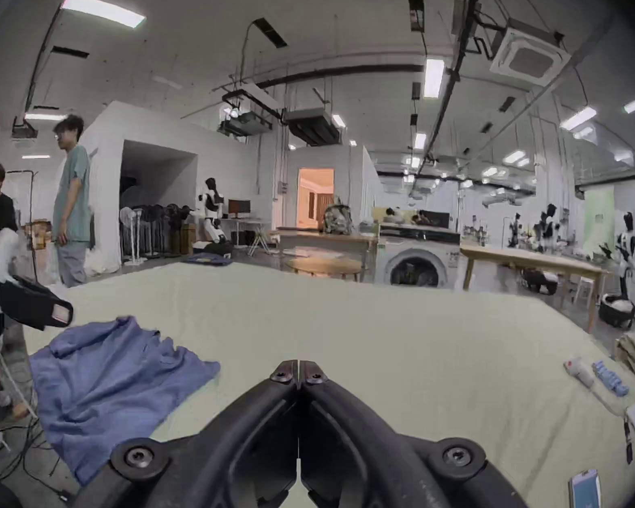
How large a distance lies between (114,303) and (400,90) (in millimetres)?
8350

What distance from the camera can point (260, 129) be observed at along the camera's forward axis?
5.826 m

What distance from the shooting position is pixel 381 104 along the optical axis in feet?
22.822

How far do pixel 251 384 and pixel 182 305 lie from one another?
0.434m

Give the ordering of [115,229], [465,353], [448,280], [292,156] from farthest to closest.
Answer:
[292,156] → [115,229] → [448,280] → [465,353]

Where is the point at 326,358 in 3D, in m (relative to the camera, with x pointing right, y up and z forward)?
(0.023, -0.228, 0.469)

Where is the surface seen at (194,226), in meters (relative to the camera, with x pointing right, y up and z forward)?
(-2.801, 0.658, 4.744)

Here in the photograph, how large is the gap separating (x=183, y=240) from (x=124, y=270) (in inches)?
66.63

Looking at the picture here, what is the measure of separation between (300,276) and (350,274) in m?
0.739

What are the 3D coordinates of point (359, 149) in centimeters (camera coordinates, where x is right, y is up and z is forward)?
(126.5, 307.3, 630.2)

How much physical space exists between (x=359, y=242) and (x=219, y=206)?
10.473 ft

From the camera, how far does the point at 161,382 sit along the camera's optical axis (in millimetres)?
310

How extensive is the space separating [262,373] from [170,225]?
16.890 ft

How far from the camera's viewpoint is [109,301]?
0.566 meters

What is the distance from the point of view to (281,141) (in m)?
6.384

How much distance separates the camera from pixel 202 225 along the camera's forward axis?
5036 millimetres

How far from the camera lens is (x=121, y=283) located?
0.739 meters

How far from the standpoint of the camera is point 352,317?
2.281 feet

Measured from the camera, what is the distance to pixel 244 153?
614.3 centimetres

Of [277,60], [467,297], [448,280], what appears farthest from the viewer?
[277,60]

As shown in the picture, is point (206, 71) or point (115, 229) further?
point (206, 71)

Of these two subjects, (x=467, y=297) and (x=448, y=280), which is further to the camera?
(x=448, y=280)

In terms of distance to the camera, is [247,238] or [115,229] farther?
[247,238]
